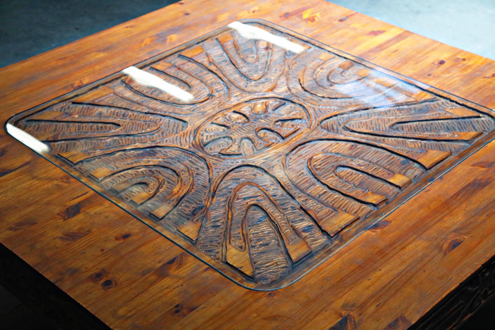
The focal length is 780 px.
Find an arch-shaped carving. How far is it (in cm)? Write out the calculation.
Location: (160, 180)
Edge pixels: (78, 163), (207, 197)
Size in the image = √((207 - 78)² + (197 - 163)²) = 133 px
Real size ≈ 23.4 cm
Distance from the camera = focal length · real size / size in the image = 780 · 23.4 / 133 = 137.2 cm
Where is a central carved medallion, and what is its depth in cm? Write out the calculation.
Location: (252, 126)
Edge pixels: (201, 140), (306, 113)
Size in the image = √((306 - 201)² + (140 - 113)²) = 108 px
Real size ≈ 20.6 cm
Distance from the camera = focal length · real size / size in the image = 780 · 20.6 / 108 = 148.8 cm
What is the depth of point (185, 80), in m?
1.605
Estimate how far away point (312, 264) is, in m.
1.211
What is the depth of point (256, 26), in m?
1.770
